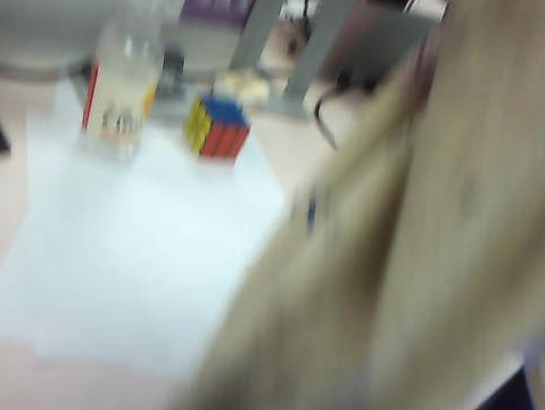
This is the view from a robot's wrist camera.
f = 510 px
Report the depth value at point (65, 357). Answer: 41.4 centimetres
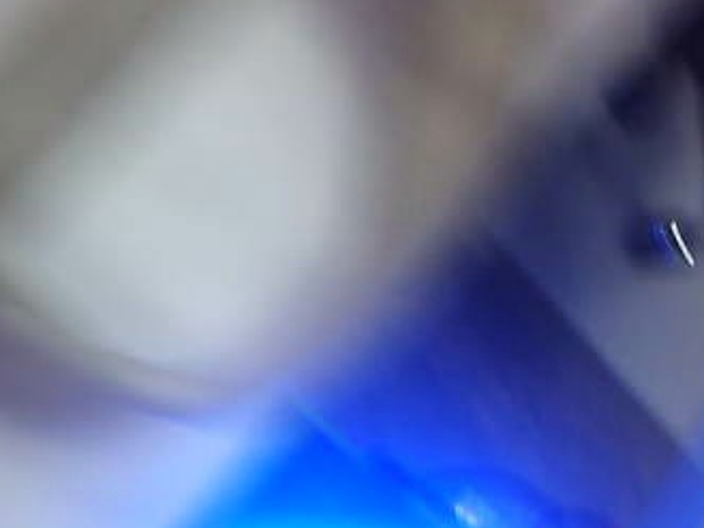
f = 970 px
Report the depth value at point (206, 137). Answer: 18.3 centimetres
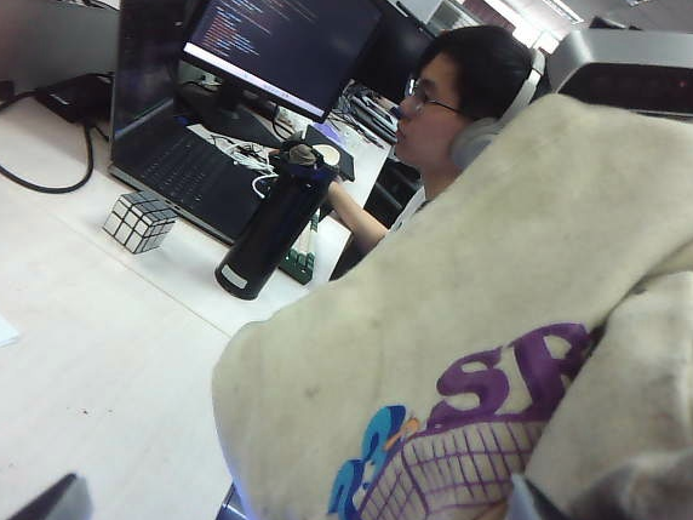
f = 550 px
Report the depth value at point (167, 136). Answer: 109.6 centimetres
